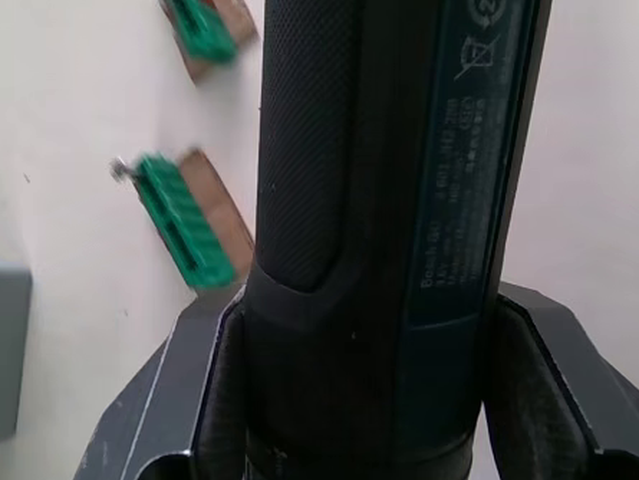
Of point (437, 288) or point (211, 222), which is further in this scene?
point (211, 222)

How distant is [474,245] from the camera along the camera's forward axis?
0.067 m

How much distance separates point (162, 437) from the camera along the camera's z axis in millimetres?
60

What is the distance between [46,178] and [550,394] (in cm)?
20.2

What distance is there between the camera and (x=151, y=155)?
0.174 meters

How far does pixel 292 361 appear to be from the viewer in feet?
0.239

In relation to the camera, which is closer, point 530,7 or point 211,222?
point 530,7

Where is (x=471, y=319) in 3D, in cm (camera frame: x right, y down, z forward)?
(1.9, 1.0, 7.1)

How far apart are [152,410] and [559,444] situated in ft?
0.152

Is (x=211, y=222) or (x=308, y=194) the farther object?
(x=211, y=222)

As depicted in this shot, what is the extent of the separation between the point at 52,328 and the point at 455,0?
8.04 inches

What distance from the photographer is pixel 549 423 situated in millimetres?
65

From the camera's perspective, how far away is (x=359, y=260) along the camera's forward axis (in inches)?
2.57

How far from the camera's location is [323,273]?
2.66 inches

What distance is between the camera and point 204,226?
17.5 cm

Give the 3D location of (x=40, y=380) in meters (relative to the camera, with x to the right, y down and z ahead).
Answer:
(-0.110, 0.055, 0.218)

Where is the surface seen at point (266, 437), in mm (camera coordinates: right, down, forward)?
(-8, 28, 80)

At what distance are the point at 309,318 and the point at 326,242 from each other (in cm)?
1.0

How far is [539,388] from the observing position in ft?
0.222

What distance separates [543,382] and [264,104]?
0.158 ft
